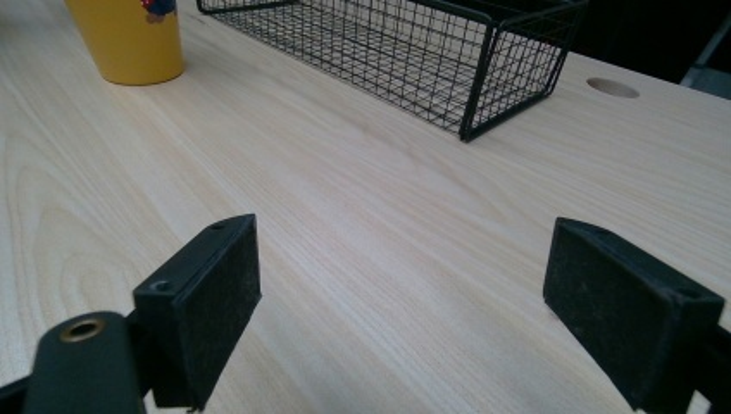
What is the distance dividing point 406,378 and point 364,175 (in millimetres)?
119

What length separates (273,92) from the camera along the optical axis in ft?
0.960

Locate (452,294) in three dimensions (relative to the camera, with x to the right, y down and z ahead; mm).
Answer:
(37, 37, 156)

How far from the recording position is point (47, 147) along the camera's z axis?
210 millimetres

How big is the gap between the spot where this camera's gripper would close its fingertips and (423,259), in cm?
6.3

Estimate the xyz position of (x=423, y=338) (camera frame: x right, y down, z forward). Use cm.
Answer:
(2.2, 4.9, 13.9)

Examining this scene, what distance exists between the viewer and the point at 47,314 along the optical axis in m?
0.133

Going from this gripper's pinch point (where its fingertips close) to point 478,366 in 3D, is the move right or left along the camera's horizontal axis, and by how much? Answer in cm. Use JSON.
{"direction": "right", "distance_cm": 3.1}

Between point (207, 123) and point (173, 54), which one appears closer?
point (207, 123)

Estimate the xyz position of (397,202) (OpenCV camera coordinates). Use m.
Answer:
(0.017, -0.002, 0.200)

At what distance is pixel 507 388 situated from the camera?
127 millimetres

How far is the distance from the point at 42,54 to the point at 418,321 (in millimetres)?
373

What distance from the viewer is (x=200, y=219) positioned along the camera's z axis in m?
0.177

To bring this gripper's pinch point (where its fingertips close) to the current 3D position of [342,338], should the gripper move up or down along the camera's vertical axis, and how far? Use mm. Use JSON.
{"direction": "down", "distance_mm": 42}

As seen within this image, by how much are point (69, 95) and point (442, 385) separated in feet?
0.988

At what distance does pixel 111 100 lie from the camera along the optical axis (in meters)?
0.259

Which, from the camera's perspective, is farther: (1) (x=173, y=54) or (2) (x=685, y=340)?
(1) (x=173, y=54)

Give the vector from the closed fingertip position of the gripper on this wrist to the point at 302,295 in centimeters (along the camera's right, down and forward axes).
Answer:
(-3.4, 2.9, 3.7)

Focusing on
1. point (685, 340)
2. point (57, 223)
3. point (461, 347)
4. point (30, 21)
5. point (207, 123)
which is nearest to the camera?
point (685, 340)

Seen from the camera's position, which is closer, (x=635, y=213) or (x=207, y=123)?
(x=635, y=213)

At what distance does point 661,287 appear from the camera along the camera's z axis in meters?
0.063

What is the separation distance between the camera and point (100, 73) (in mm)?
280

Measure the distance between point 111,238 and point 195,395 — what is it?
13.0 cm

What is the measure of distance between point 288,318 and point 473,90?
0.177 m

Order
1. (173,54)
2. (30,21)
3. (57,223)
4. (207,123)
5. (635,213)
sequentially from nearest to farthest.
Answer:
(57,223) < (635,213) < (207,123) < (173,54) < (30,21)

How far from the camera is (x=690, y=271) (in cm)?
17.9

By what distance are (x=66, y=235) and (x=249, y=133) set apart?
113mm
